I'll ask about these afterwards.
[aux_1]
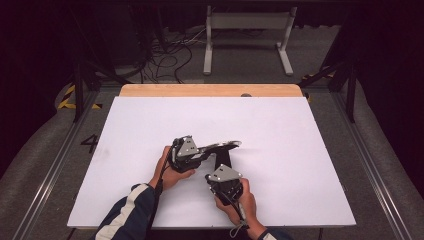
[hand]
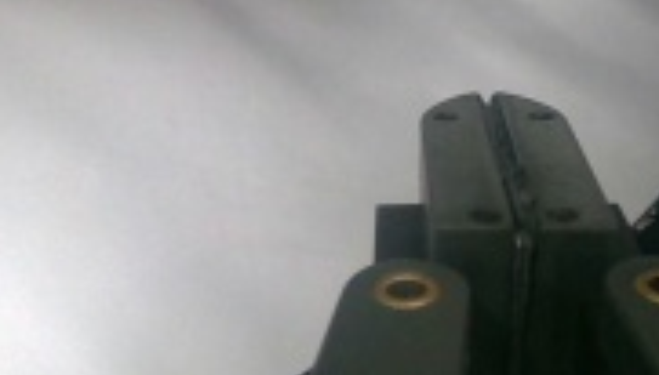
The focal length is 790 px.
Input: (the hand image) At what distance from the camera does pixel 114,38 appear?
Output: 5.9 in
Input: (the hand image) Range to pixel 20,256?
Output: 5.1 in
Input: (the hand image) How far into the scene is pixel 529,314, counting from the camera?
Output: 3.0 in
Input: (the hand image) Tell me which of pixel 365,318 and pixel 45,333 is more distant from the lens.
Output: pixel 45,333
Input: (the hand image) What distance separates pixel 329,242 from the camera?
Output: 5.1 in
